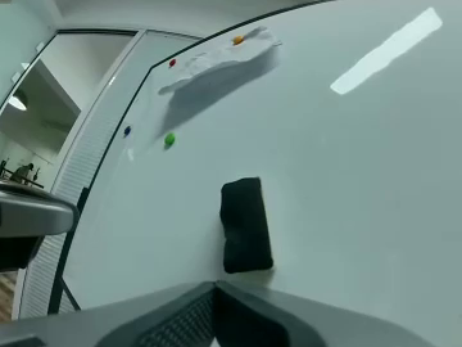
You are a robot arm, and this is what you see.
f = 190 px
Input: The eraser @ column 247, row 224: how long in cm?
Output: The length of the eraser @ column 247, row 224 is about 10.7 cm.
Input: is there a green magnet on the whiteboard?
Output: yes, there is
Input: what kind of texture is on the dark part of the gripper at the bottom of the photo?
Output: a fine grid of small bumps
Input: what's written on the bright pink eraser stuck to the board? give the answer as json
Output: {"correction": "the eraser is black, not bright pink", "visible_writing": null}
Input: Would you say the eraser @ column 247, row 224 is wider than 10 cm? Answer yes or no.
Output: No
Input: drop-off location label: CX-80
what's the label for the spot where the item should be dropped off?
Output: the drop-off label is CX-80.
